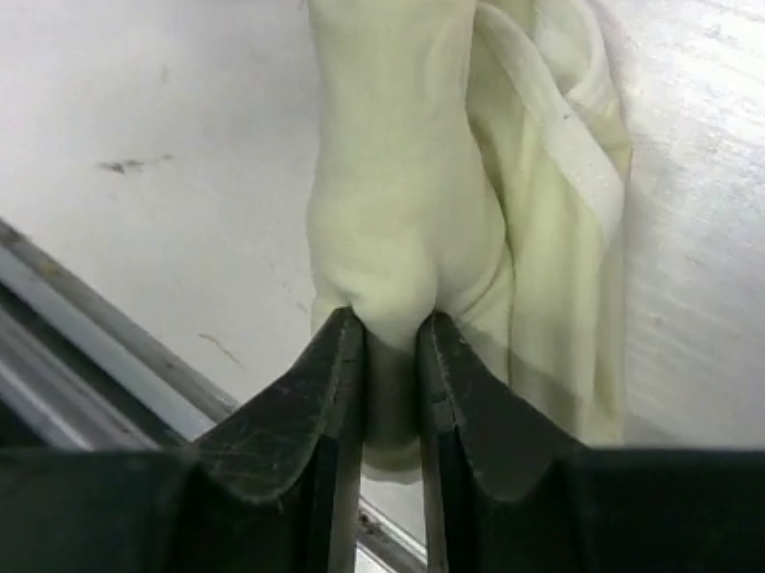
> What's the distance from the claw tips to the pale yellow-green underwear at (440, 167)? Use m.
About 0.035 m.
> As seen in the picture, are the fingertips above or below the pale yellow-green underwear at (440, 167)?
Below.
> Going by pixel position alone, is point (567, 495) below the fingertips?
Yes.
